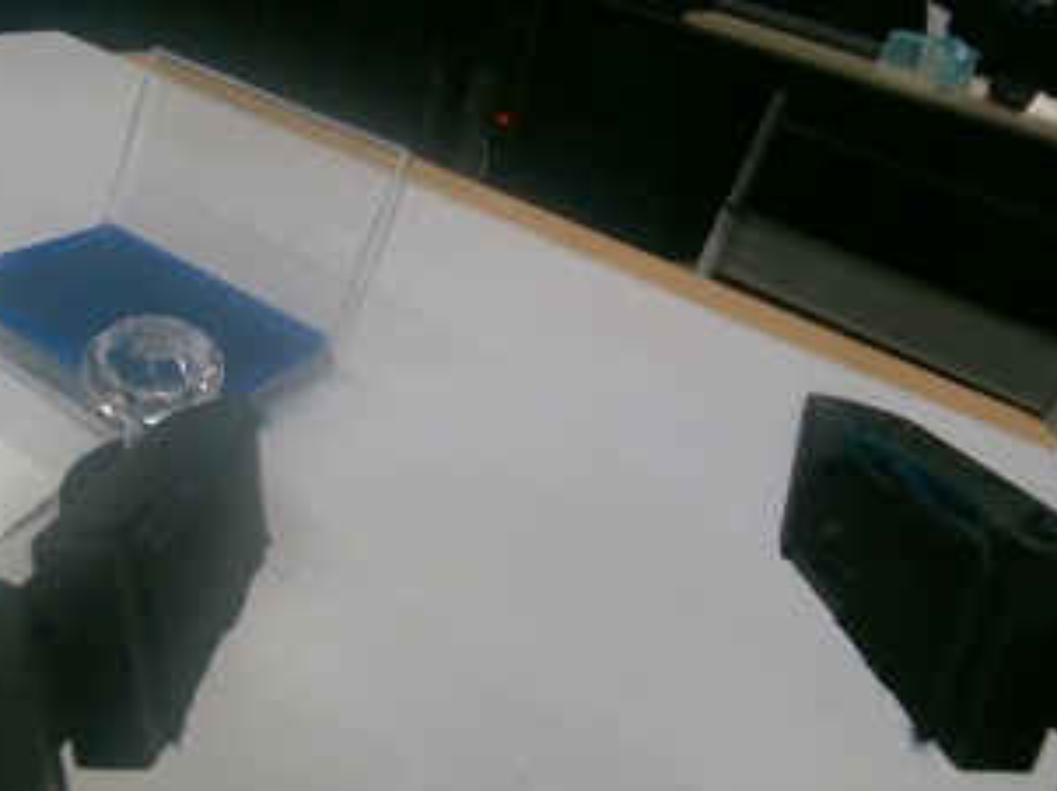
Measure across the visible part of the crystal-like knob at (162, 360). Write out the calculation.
Real span ≈ 3.3 cm
Opposite edges: (87, 394), (208, 340)
Span in the image = sqrt((208 - 87)^2 + (394 - 340)^2) = 133 px
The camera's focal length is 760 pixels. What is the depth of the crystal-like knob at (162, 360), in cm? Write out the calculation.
Depth = focal length * real span / span in the image = 760 * 3.3 / 133 = 18.9 cm
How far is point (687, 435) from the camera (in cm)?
34.5
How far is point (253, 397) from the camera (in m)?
0.283
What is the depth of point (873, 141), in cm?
149.8
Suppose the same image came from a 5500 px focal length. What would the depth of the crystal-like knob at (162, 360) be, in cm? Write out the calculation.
Depth = focal length * real span / span in the image = 5500 * 3.3 / 133 = 136.5 cm
